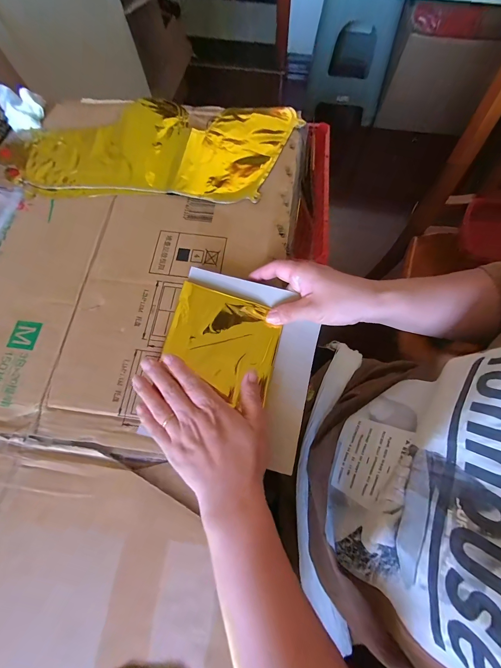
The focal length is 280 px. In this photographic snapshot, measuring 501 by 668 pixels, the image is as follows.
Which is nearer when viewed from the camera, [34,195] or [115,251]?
[115,251]

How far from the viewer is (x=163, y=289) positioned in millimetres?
348

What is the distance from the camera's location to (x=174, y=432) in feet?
0.887

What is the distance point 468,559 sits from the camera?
159 millimetres

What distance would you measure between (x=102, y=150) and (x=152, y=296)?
269mm

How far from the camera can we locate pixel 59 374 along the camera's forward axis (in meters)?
0.322

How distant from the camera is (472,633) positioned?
0.146m

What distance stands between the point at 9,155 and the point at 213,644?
2.151ft

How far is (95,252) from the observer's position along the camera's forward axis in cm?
36.7

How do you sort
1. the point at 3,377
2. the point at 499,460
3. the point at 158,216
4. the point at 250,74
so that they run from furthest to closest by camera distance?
the point at 250,74 > the point at 158,216 > the point at 3,377 > the point at 499,460

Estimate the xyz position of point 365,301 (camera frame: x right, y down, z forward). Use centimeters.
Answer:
(11.6, -3.4, 28.2)

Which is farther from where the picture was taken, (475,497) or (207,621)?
(207,621)

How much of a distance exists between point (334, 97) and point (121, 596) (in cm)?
235.4

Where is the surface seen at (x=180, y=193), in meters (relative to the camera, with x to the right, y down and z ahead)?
(-0.098, -0.198, 0.392)

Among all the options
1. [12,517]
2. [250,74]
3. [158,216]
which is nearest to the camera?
[12,517]

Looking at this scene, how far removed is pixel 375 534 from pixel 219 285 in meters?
0.275

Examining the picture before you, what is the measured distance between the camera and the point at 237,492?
0.234m

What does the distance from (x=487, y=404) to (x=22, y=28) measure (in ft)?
5.707

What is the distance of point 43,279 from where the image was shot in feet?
1.178

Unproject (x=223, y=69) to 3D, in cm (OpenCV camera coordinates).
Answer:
(-16.8, -163.6, 170.5)

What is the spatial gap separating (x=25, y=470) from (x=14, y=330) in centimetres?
15.9

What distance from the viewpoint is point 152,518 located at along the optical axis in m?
0.276

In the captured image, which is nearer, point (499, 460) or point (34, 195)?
point (499, 460)
